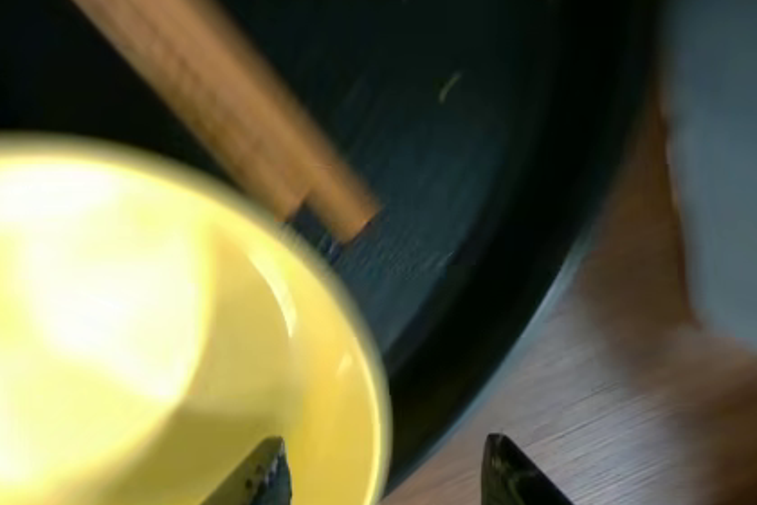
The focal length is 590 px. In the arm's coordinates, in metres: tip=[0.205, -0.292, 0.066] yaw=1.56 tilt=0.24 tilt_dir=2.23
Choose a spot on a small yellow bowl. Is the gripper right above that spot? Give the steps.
Small yellow bowl: pixel (83, 329)
Where the gripper would land: (338, 304)
Offset right in the picture ≈ -0.065 m
Offset up in the picture ≈ -0.001 m
Picture right, in the arm's axes = (cos(yaw), sin(yaw)) = (cos(1.56), sin(1.56)) = (0.011, 1.000)
Picture up, in the arm's axes = (-sin(yaw), cos(yaw)) = (-1.000, 0.011)
Move = offset right × picture right + offset up × picture up = -0.065 × (0.011, 1.000) + (-0.001) × (-1.000, 0.011) = (0.000, -0.065) m
Target = tip + move = (0.205, -0.292) + (0.000, -0.065) = (0.205, -0.357) m
Length of the move = √(0.000² + (-0.065)²) = 0.065 m
Lined up (within 0.02 m)? 0.065 ≥ 0.02, so no
